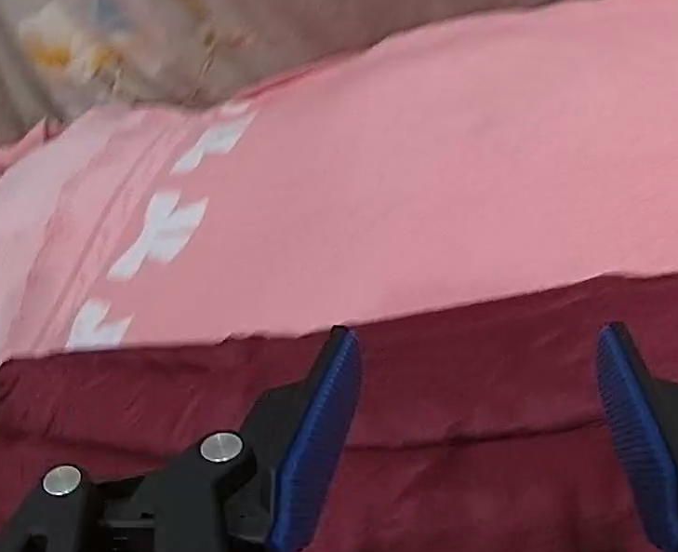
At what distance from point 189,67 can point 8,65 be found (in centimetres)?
32.3

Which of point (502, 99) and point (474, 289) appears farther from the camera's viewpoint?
point (502, 99)

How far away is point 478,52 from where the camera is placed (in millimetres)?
482

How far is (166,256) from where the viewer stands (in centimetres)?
53.0

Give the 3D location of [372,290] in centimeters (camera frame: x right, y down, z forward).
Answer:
(2.1, 1.0, 37.0)

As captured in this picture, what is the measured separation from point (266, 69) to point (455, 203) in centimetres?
38.3

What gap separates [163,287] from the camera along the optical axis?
0.495 m

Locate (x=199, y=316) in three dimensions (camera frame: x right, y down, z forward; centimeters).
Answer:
(-10.9, 3.4, 43.8)

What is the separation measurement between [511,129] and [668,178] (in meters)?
0.135

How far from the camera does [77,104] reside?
772 mm

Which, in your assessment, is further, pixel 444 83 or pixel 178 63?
pixel 178 63

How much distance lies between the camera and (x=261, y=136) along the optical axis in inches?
23.24

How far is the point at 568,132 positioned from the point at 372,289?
0.176 metres

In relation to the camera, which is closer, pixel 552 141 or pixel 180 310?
pixel 552 141

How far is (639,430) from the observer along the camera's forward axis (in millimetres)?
82

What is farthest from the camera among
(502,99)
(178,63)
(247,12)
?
(178,63)

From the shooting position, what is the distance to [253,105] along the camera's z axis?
2.235 ft

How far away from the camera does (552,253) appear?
312mm

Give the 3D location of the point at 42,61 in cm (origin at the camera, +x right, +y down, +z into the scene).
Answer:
(-45.1, -28.0, 71.5)

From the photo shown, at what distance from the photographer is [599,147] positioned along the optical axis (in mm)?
347

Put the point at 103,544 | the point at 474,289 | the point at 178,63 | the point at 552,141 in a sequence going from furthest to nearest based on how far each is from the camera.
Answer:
the point at 178,63 > the point at 552,141 > the point at 474,289 > the point at 103,544

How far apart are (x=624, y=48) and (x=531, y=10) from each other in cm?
15.6

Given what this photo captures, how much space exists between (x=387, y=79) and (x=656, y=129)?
27.4cm
